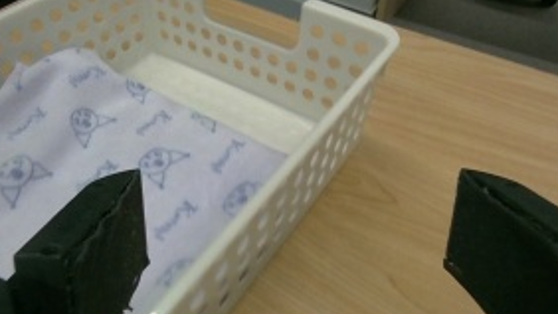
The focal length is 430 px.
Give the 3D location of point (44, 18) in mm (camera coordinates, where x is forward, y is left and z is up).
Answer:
(270, 150, 89)

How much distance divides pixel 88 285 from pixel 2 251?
18.4 cm

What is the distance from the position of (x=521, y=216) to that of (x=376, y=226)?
176 mm

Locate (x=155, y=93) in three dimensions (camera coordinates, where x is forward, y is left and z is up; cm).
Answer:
(29.0, 8.4, 4.3)

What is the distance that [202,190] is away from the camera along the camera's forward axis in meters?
0.245

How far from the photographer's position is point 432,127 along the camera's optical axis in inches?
12.12

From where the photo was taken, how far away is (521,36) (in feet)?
4.605

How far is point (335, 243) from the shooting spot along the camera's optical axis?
242mm

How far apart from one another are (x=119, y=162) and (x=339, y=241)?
13.7 centimetres

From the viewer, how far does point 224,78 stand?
32.9cm

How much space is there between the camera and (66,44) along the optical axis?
0.290 meters

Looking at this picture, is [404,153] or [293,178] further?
[404,153]

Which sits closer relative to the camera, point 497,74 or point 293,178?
point 293,178

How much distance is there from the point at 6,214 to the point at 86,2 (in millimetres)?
153

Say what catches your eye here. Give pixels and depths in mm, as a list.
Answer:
- white perforated basket (337, 79): 273 mm

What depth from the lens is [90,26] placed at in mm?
300

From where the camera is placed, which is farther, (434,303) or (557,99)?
(557,99)

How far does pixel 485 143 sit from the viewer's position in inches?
11.76
